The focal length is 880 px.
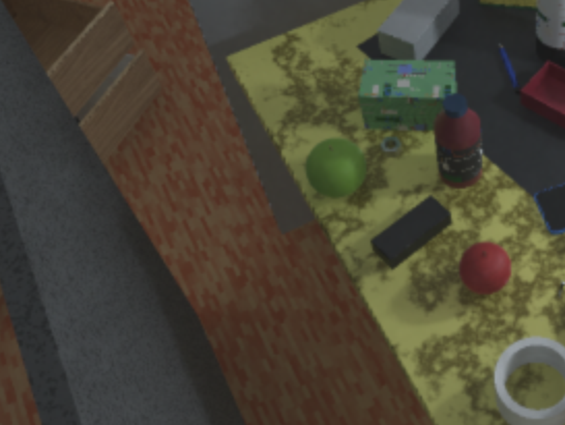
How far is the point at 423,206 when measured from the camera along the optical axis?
45.00 inches

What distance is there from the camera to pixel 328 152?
3.818 feet

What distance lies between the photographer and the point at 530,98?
3.954 feet

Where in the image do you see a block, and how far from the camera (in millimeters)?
(410, 231), 1127 millimeters

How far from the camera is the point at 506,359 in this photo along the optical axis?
0.982 metres

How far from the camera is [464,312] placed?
42.44 inches
